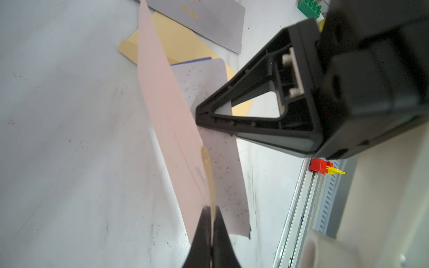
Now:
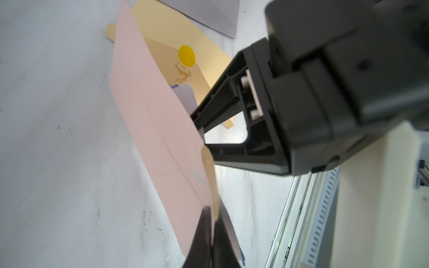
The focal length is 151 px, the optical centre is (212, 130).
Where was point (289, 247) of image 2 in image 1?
[291, 258]
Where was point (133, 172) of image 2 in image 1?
[143, 185]
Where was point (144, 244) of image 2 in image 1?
[151, 258]
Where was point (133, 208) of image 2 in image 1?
[142, 222]
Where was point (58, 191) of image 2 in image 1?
[68, 205]
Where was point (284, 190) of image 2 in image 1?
[286, 201]
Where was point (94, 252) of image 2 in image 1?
[101, 267]
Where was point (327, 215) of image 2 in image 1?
[326, 225]
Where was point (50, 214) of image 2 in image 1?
[59, 228]
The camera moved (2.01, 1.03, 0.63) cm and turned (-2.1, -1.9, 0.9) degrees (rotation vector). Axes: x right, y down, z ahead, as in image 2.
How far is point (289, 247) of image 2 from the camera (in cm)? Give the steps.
Match in image 1: (291, 258)
Lens distortion: small, but non-square pixels can throw off triangulation
Depth by eye ≈ 29.7 cm
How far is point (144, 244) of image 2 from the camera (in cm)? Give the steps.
Match in image 1: (151, 258)
Lens distortion: small, but non-square pixels can throw off triangulation
Depth by eye ≈ 20.1 cm
